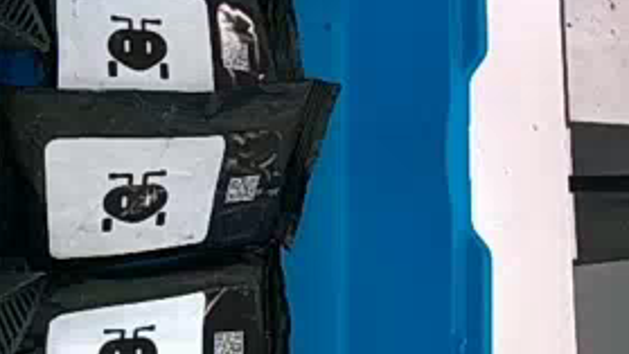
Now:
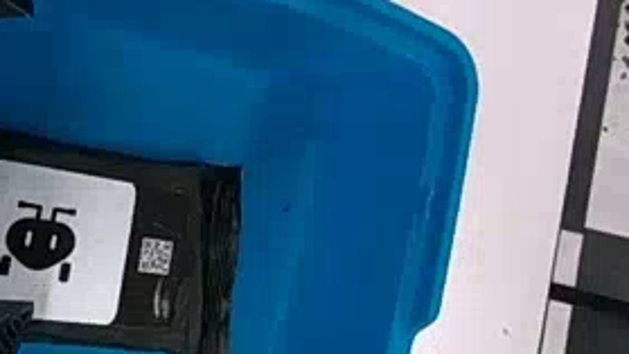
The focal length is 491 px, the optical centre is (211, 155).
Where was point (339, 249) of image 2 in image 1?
[385, 38]
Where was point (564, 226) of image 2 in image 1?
hidden
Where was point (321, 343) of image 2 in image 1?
[389, 121]
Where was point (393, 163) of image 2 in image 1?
out of view
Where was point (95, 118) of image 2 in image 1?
out of view
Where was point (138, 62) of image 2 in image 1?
out of view
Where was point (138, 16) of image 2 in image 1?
out of view
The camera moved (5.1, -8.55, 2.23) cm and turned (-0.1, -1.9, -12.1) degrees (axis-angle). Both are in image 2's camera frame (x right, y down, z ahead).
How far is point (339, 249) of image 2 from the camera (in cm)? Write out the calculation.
In image 1: (385, 38)
Lens distortion: small
With the camera's turn undone = (385, 38) rotated by (0.1, 1.9, 12.1) degrees = (425, 77)
Parallax in y = 77 - 249 = -172 px
Pixels from centre = 77 - 155 = -78 px
Depth = (focal length * move down - pixels from centre * move ahead) / parallax = (491 * (-8.55) - (-78) * 2.23) / (-172) = (-4198.05 - (-173.94)) / (-172) = -4024.11 / (-172) = 23.4 cm
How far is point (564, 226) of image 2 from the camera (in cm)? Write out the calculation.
In image 1: hidden, so can't triangulate
Depth: about 145.1 cm
